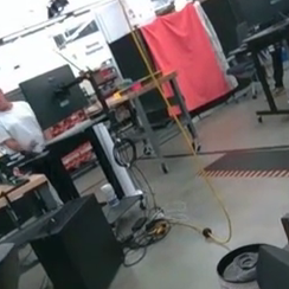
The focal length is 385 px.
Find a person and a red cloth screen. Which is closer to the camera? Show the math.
Person: at (10, 117), depth ≈ 330.5 cm
Red cloth screen: at (189, 55), depth ≈ 548.6 cm
Depths: 330.5 < 548.6
Closer: person
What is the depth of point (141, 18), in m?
5.27
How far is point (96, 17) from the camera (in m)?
5.13
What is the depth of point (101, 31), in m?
5.16
